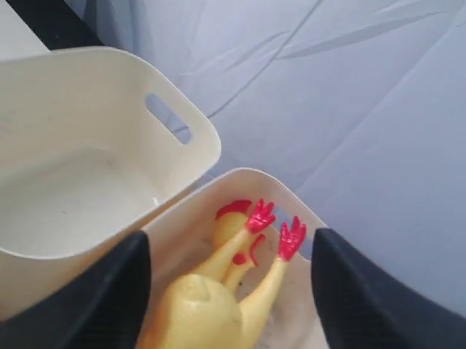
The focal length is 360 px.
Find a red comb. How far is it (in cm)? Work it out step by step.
Position in the image: (240, 206)
Opposite edges: (218, 211), (250, 205)
Size in the image = √((250 - 218)² + (211 - 205)²) = 33 px
True size ≈ 3.8 cm
Distance = focal length · true size / size in the image = 360 · 3.8 / 33 = 41.5 cm
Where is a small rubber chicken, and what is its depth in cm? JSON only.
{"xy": [199, 315], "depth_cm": 28.5}
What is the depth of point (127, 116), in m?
0.448
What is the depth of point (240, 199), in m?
0.420
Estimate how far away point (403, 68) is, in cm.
42.0
